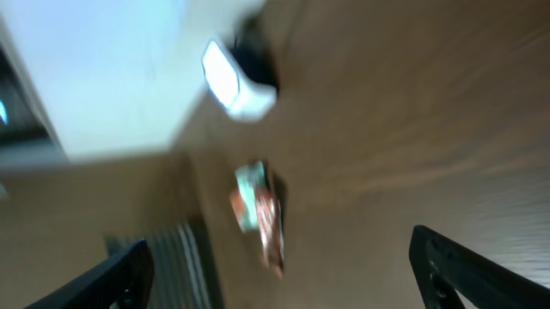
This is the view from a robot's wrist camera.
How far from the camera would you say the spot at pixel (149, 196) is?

1179 millimetres

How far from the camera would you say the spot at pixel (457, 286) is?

70 millimetres

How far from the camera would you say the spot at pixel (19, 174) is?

999 millimetres

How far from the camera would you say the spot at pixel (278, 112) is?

469 millimetres

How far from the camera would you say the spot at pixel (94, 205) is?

1085 millimetres

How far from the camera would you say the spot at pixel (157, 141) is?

1030 millimetres

